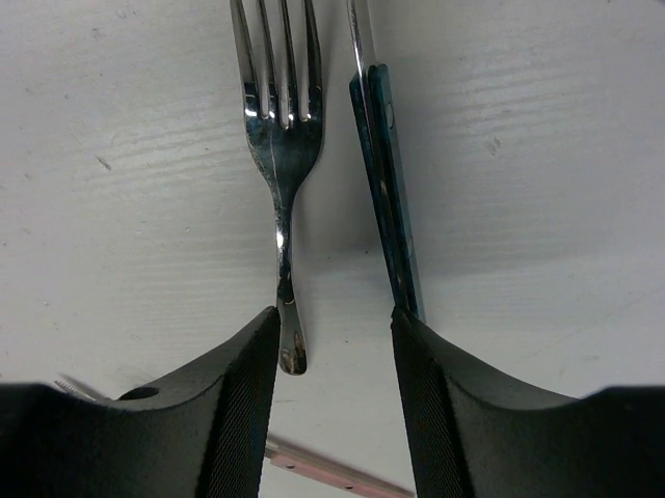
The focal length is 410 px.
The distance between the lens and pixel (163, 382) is 8.0cm.
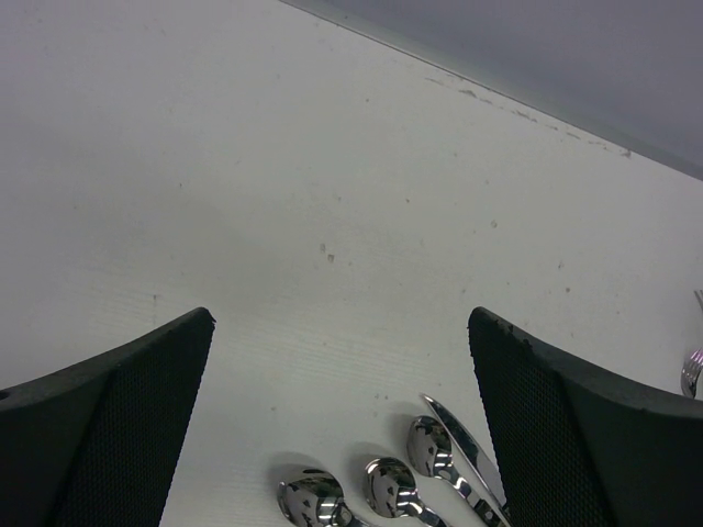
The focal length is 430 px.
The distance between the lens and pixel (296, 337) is 35.0cm.
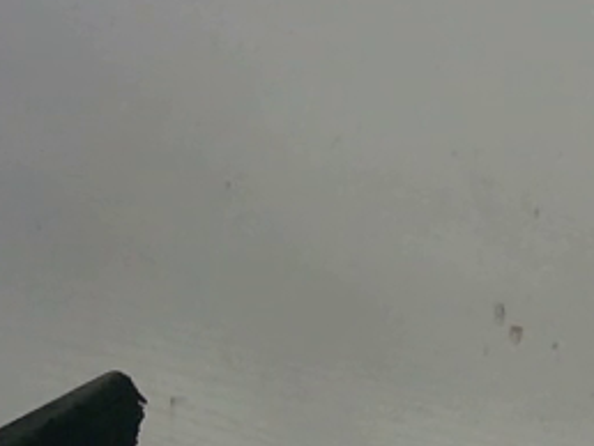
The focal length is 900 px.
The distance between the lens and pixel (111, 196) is 38.9cm.
